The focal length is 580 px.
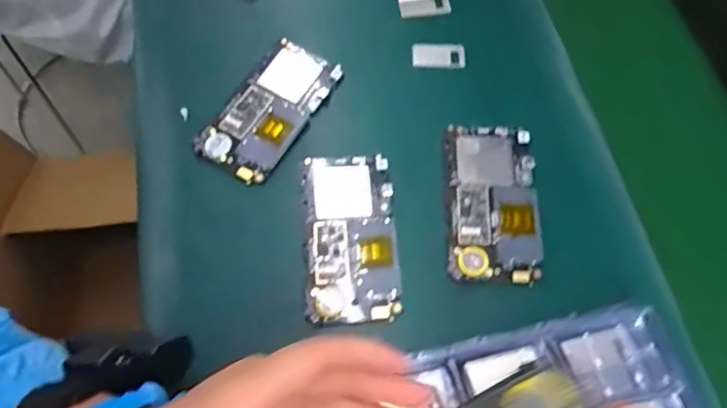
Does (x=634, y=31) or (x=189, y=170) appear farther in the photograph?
(x=634, y=31)

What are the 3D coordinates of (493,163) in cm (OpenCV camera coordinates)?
(9.9, -3.1, 44.0)

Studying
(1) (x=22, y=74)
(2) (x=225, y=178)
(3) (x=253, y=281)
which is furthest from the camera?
(1) (x=22, y=74)

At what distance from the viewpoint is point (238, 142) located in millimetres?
449

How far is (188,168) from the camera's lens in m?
0.44

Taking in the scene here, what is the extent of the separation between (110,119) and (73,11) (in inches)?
27.53

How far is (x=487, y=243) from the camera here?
41.4cm

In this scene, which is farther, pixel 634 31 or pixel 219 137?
pixel 634 31

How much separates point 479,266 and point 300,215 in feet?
0.44

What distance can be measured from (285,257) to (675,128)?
0.56 m

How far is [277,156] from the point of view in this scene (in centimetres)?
44.6

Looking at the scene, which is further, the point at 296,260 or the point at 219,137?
the point at 219,137

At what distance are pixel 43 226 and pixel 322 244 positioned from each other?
0.47 metres

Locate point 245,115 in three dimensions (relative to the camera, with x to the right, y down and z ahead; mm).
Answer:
(-94, -70, 461)

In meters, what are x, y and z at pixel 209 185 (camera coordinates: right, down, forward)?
(-0.116, -0.014, 0.436)

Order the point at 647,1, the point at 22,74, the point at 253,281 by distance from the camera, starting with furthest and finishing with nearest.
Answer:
the point at 22,74
the point at 647,1
the point at 253,281

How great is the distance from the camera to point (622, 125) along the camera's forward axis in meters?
0.75

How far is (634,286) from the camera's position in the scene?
39.0 centimetres

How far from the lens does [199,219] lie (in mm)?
419

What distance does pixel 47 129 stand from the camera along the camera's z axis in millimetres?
1397

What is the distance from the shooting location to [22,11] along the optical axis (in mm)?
758

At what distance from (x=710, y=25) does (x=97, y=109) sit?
1252mm

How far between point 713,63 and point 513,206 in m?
0.46
